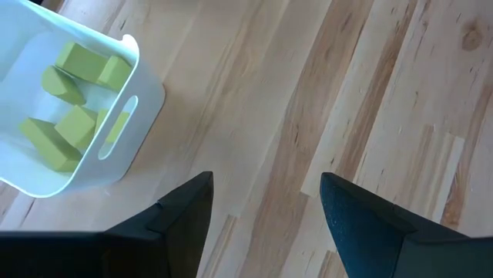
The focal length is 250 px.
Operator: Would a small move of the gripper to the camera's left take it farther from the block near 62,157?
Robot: no
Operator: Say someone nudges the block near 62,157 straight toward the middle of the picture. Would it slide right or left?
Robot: right
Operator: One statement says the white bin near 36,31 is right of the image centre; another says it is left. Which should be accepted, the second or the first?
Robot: the second
